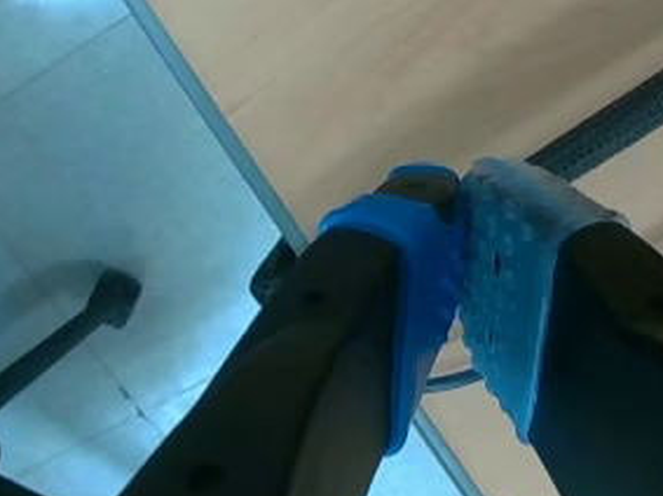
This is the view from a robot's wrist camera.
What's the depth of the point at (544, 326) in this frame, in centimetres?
Close to 10.7 cm.
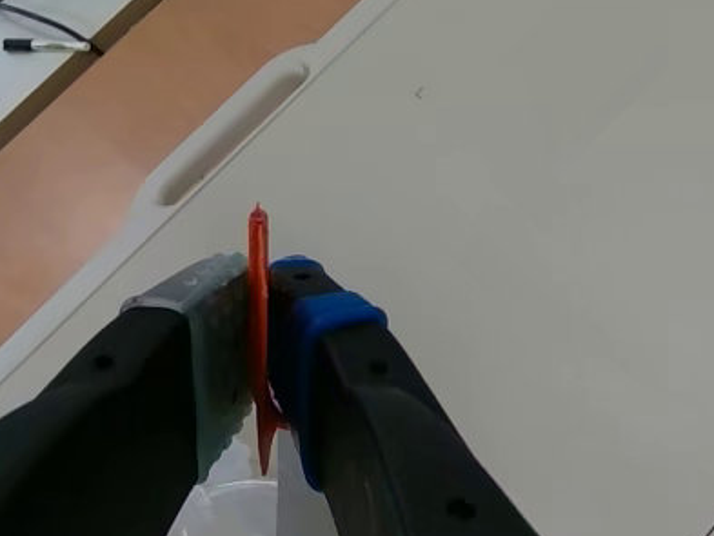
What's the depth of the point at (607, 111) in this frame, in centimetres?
Close to 29.7 cm.
